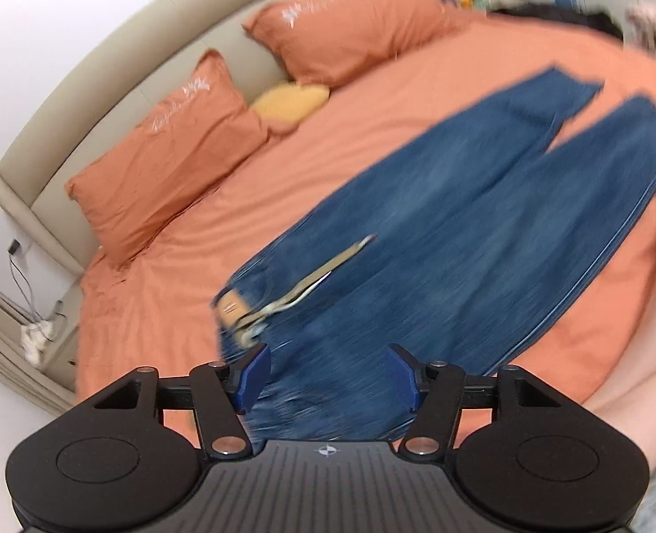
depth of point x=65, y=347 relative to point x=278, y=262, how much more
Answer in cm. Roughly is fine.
50 centimeters more distance.

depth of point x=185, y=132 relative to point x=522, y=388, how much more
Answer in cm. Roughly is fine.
75 centimeters more distance.

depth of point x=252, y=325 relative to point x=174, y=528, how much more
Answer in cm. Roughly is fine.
42 centimeters more distance.

